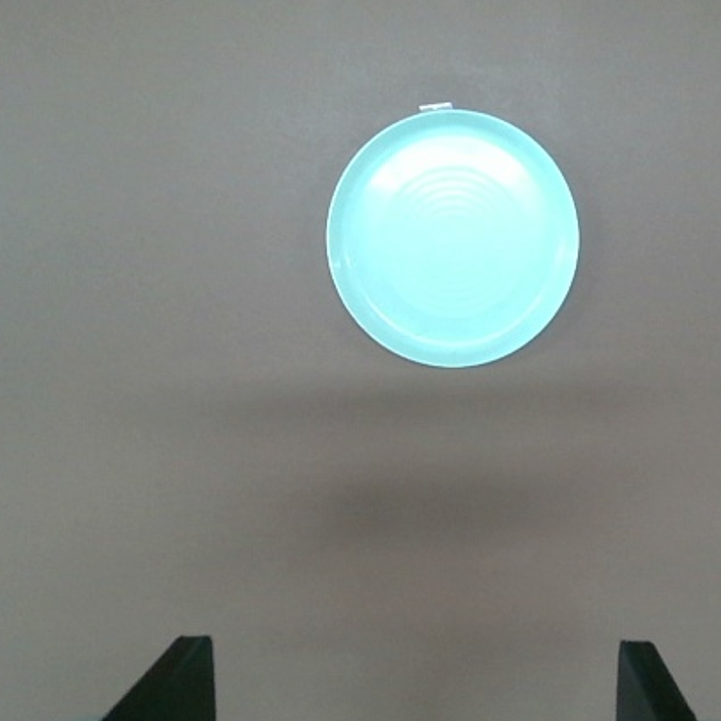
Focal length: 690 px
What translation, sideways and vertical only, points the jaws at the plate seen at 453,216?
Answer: right: 0.4 cm, then up: 16.5 cm
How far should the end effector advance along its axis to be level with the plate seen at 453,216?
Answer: 36.2 cm
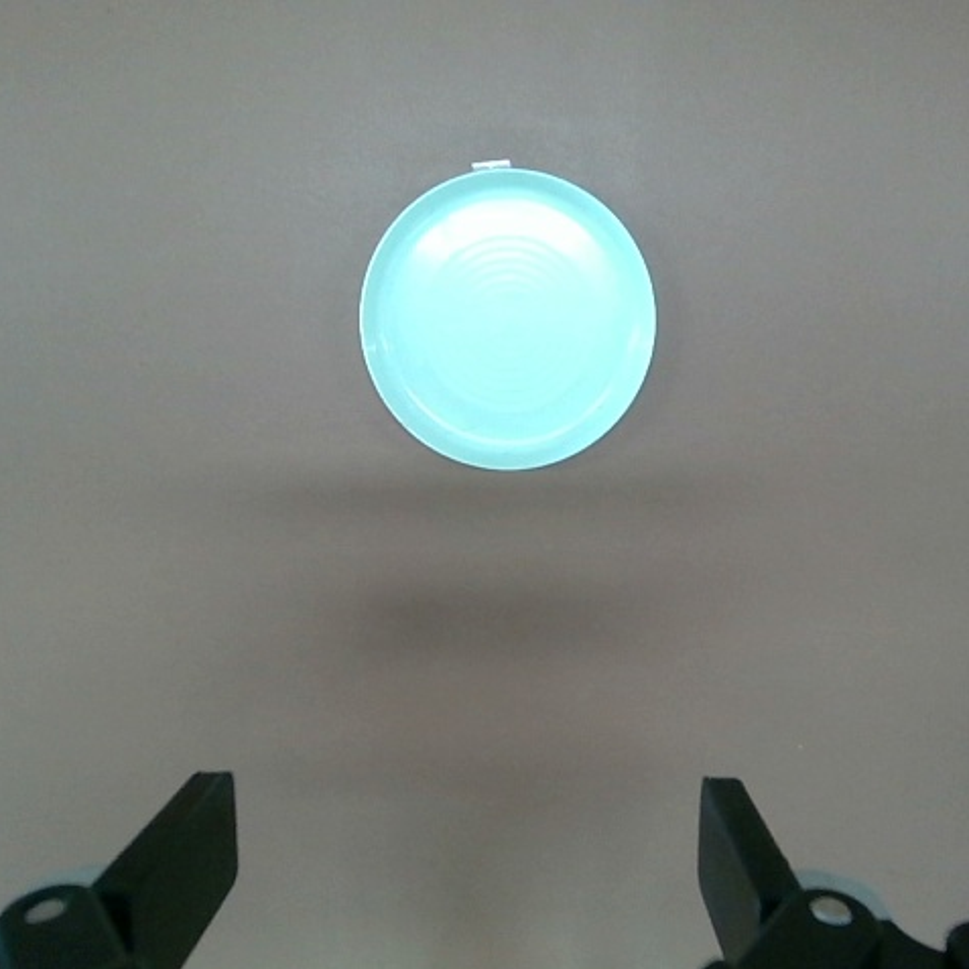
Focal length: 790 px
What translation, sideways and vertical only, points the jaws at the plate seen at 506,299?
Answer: right: 0.1 cm, then up: 15.7 cm
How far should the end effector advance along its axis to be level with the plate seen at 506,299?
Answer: 35.3 cm
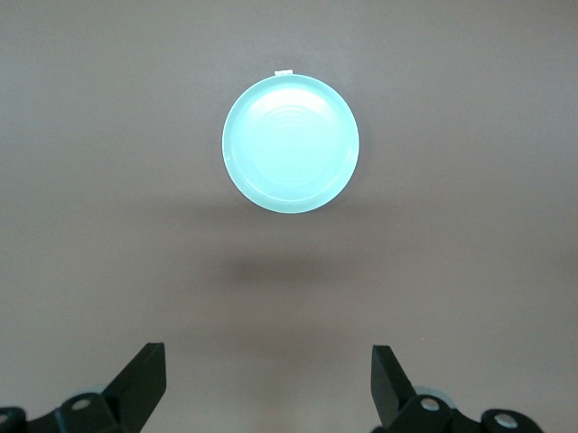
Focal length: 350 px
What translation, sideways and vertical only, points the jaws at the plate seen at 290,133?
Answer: right: 0.8 cm, then up: 15.4 cm
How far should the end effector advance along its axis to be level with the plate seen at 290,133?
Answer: 33.2 cm
